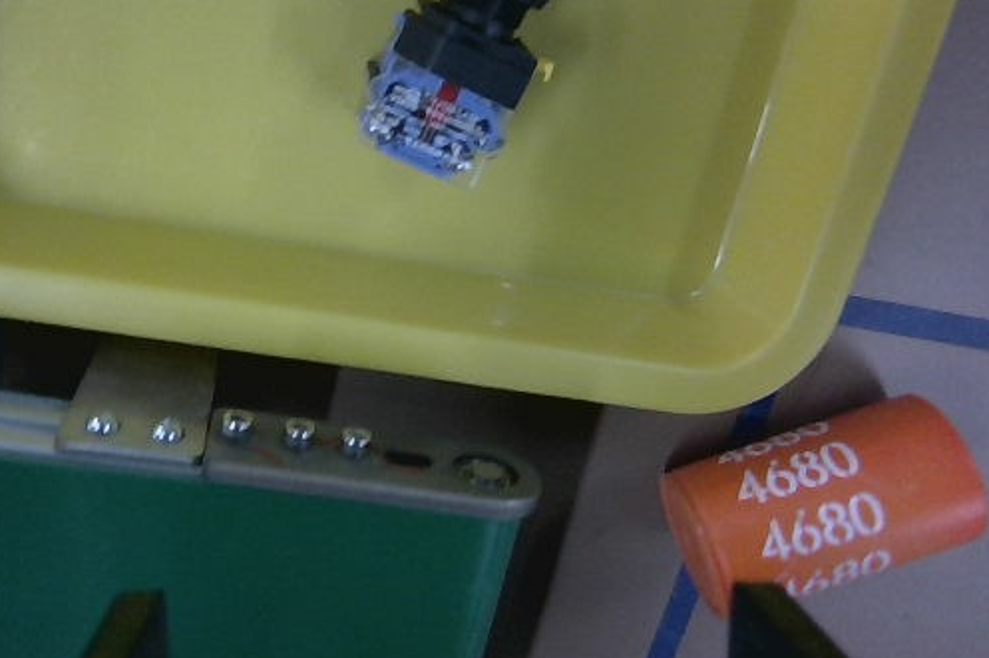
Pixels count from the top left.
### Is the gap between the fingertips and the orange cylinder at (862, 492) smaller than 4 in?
Nope

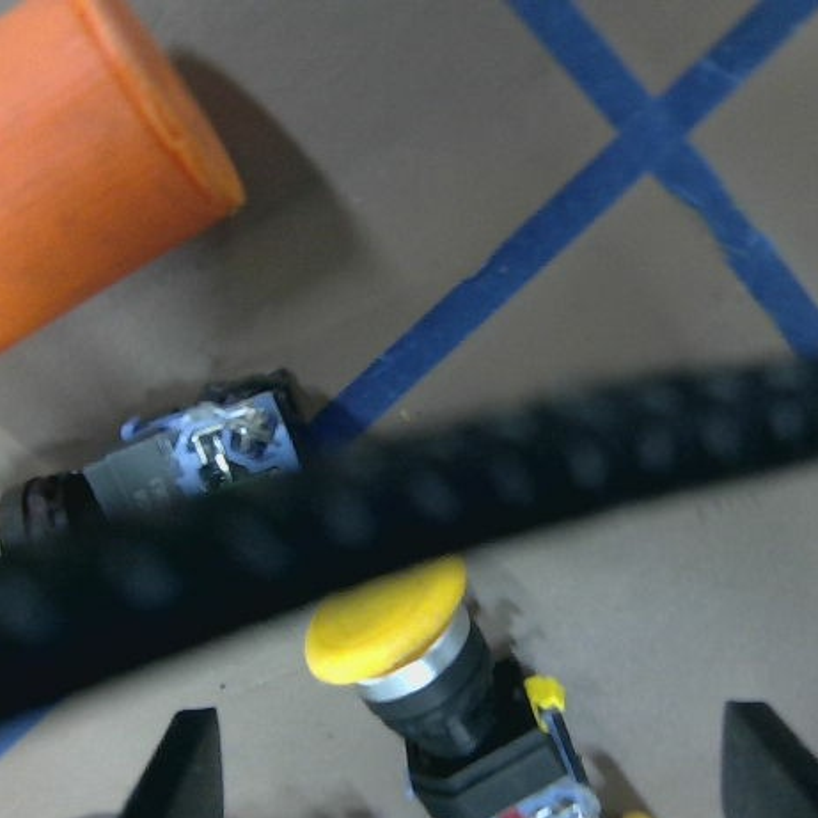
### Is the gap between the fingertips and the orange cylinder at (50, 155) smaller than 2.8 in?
Nope

